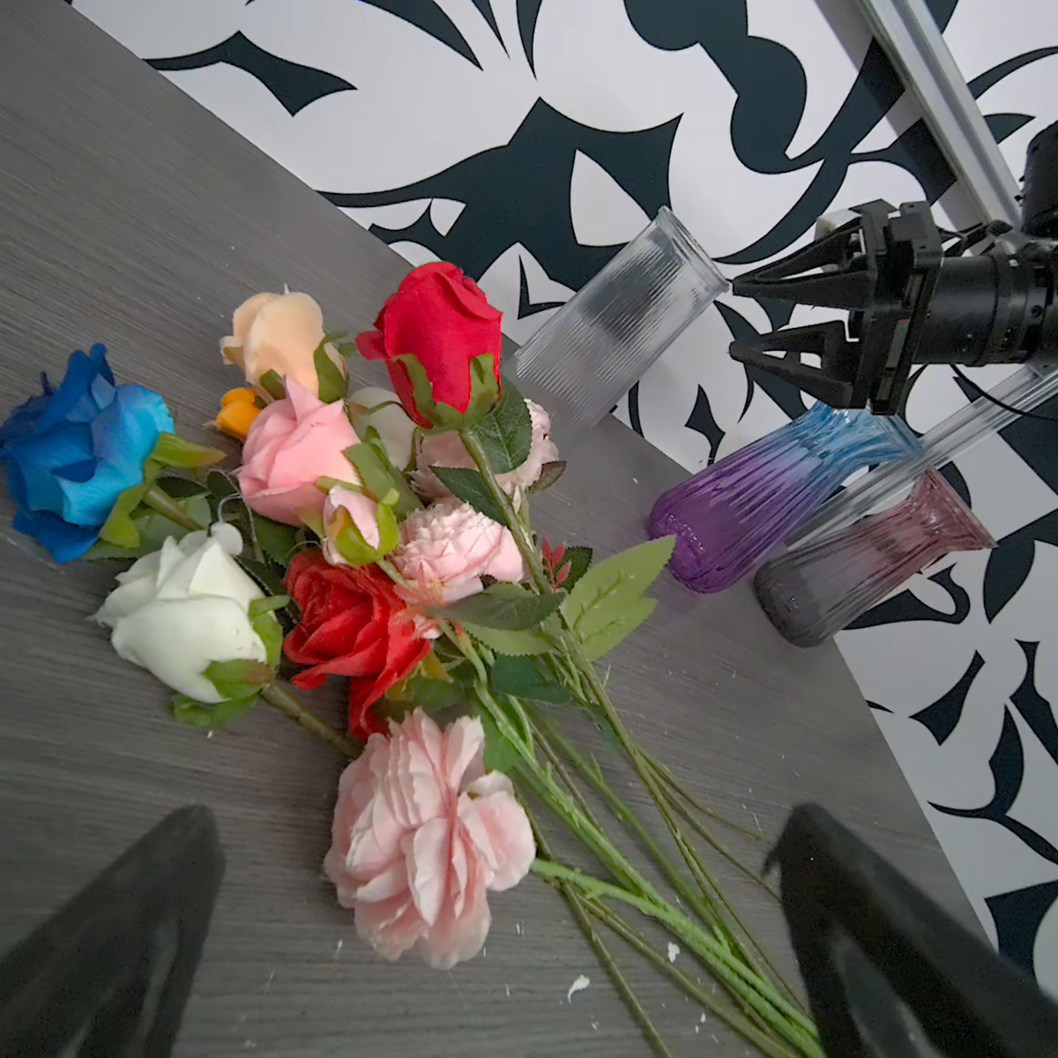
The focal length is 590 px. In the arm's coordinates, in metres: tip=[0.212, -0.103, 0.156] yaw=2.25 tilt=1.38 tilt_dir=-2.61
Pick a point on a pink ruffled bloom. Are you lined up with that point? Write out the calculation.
Pink ruffled bloom: pixel (428, 852)
Where the gripper would land if it went straight down: (154, 1030)
Error right in the image ≈ 0.056 m
Error up in the image ≈ 0.042 m
Image right, in the arm's axes = (cos(yaw), sin(yaw)) = (cos(2.25), sin(2.25)) = (-0.628, 0.778)
Image up, in the arm's axes = (-sin(yaw), cos(yaw)) = (-0.778, -0.628)
Move = error right × image right + error up × image up = 0.056 × (-0.628, 0.778) + 0.042 × (-0.778, -0.628) = (-0.068, 0.017) m
New position = tip + move = (0.212, -0.103) + (-0.068, 0.017) = (0.144, -0.086) m
Distance to move = √((-0.068)² + 0.017²) = 0.070 m
Lined up (within 0.02 m)? 0.070 ≥ 0.02, so no
